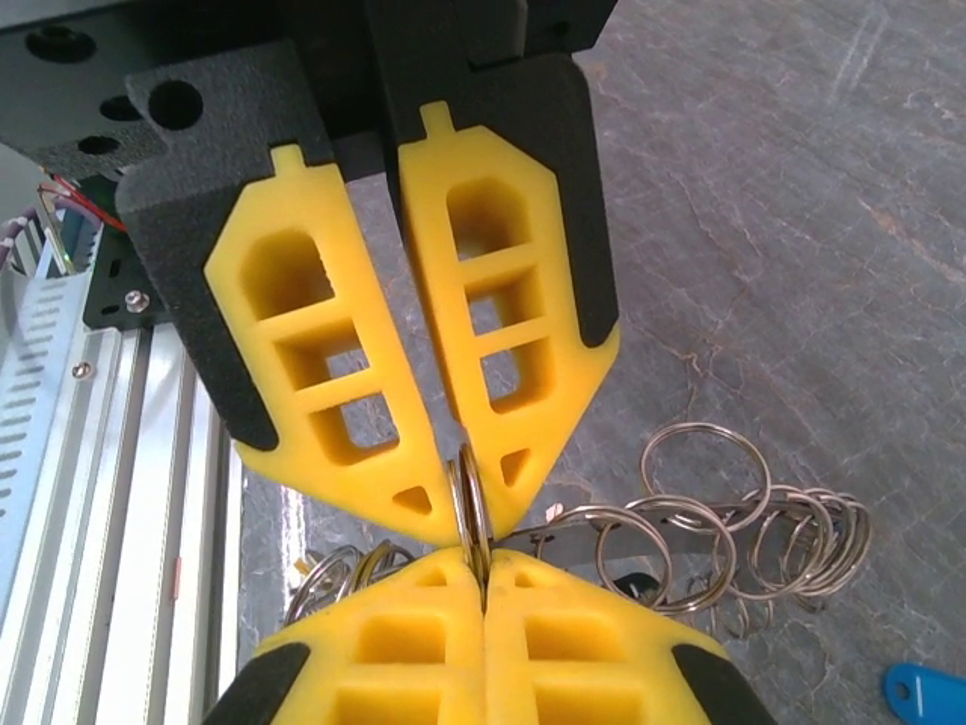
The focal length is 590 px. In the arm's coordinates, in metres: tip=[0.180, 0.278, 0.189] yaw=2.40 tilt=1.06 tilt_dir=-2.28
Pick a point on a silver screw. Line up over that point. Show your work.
Silver screw: at (136, 301)
Going straight down, the gripper lands at: (520, 690)
Error right in the image ≈ -0.221 m
Error up in the image ≈ 0.202 m
Image right, in the arm's axes = (cos(yaw), sin(yaw)) = (cos(2.40), sin(2.40)) = (-0.737, 0.675)
Image up, in the arm's axes = (-sin(yaw), cos(yaw)) = (-0.675, -0.737)
Move = error right × image right + error up × image up = -0.221 × (-0.737, 0.675) + 0.202 × (-0.675, -0.737) = (0.027, -0.298) m
Goal = tip + move = (0.180, 0.278) + (0.027, -0.298) = (0.207, -0.020) m
Length of the move = √(0.027² + (-0.298)²) = 0.299 m
Lined up already (within 0.02 m)? 0.299 ≥ 0.02, so no
